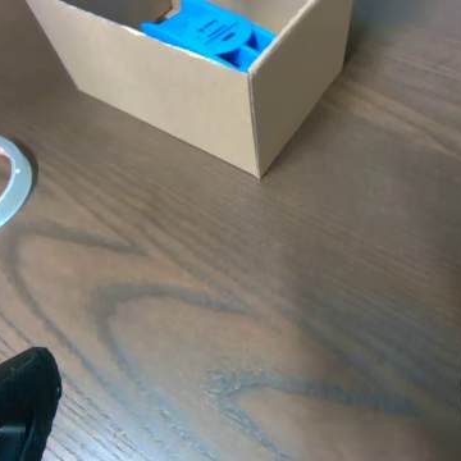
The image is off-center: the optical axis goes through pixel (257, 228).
Vector, fingertips to the blue dispenser, camera axes x right, y down, z forward, cm.
(-4.3, -20.0, 24.9)
